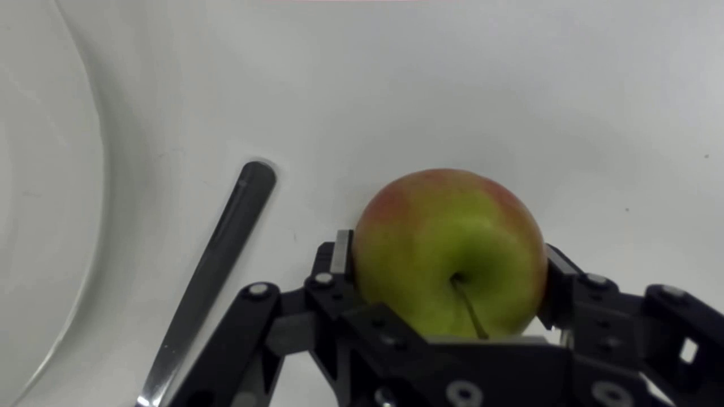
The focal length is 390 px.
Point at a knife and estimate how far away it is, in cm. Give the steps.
Location: (255, 182)
Edges: (190, 280), (218, 293)
Size in the image = sqrt((218 - 190)**2 + (293 - 280)**2) = 31 px
True size ~ 1.4 cm
Distance from the camera = focal length * true size / size in the image = 390 * 1.4 / 31 = 17.6 cm
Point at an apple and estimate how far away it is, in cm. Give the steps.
Location: (448, 246)
Edges: (351, 250), (545, 255)
Size in the image = sqrt((545 - 351)**2 + (255 - 250)**2) = 194 px
True size ~ 6.7 cm
Distance from the camera = focal length * true size / size in the image = 390 * 6.7 / 194 = 13.5 cm
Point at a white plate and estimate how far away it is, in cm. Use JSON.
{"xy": [51, 146], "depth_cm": 15.5}
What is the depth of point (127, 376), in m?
0.179
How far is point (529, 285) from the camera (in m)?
0.129
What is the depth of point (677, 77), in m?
0.176
